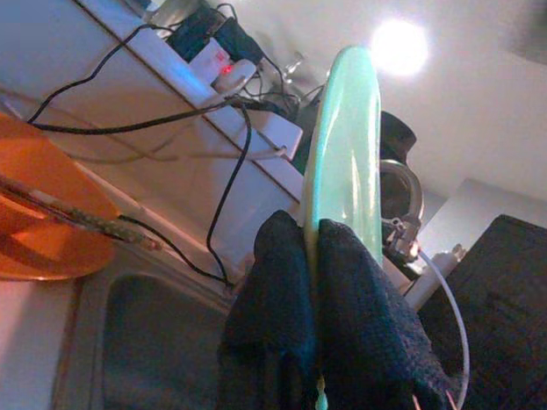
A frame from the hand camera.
<question>How much distance separates the camera from the point at 309,187?</question>
<answer>Around 0.097 m.</answer>
<question>how far apart the point at 140,50 and the point at 130,262</question>
<answer>Around 0.268 m.</answer>
<question>Tell me the distance from the viewpoint to the point at 140,50.</question>
<answer>Around 0.443 m.</answer>
<question>Let me know the depth of the point at 130,262.</question>
<answer>Around 0.440 m.</answer>
<question>Which is further off, the point at 81,278 or the point at 116,76?</question>
<answer>The point at 116,76.</answer>
